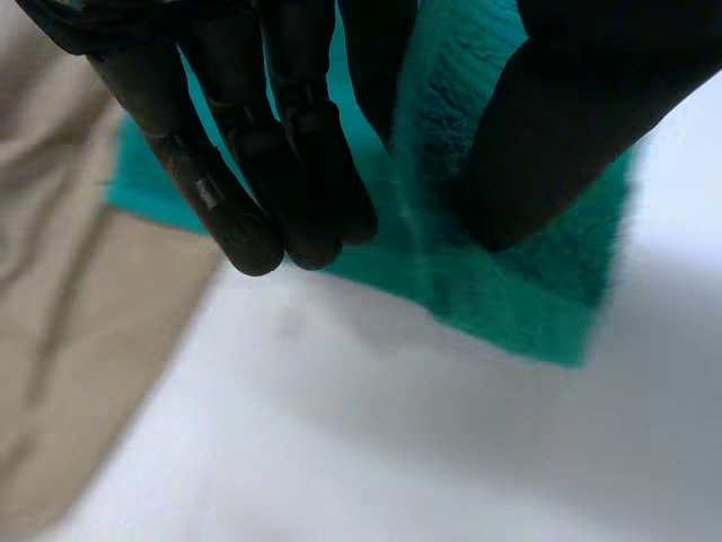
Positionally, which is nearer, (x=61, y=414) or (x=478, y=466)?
(x=478, y=466)

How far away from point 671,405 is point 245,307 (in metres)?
0.222

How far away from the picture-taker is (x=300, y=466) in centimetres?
23.7

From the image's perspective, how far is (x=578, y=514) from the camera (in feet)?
0.657

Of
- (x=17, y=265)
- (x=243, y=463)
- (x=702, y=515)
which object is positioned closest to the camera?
(x=702, y=515)

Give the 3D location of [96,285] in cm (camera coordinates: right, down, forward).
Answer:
(-17.6, 0.7, 29.1)

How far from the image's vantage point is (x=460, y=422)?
0.722 feet

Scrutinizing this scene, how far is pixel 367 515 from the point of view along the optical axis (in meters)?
0.224

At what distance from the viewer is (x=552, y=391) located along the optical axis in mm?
212

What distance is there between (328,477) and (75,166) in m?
0.279

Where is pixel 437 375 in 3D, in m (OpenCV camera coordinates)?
(0.038, 0.052, 0.227)

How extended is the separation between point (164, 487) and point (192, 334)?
8.9 cm

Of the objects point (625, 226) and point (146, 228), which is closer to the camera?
point (625, 226)

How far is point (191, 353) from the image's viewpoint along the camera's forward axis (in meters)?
0.266

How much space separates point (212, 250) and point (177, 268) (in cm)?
2.6

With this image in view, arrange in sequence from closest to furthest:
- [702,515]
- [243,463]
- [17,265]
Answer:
[702,515] < [243,463] < [17,265]

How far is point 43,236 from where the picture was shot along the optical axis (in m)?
0.320

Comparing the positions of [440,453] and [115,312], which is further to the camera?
[115,312]

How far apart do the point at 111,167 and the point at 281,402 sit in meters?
0.202

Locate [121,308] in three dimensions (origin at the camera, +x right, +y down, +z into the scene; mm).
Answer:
(-154, 22, 282)

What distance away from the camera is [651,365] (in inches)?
7.97

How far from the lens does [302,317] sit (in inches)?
9.90

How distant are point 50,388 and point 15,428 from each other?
0.106ft
